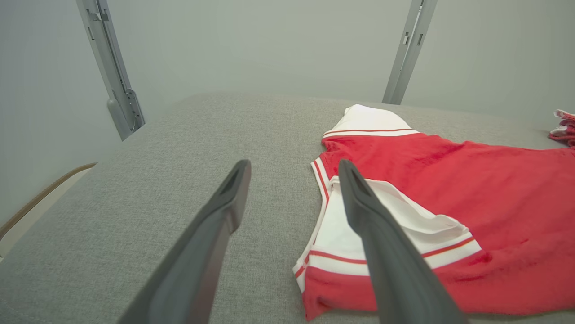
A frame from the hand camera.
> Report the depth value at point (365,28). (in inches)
~27.1in
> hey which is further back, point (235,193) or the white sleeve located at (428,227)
the white sleeve located at (428,227)
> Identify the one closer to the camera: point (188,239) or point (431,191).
point (188,239)
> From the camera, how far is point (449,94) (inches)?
~30.9in
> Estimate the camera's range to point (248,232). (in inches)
~8.4in
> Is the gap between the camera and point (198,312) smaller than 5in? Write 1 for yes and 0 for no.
1
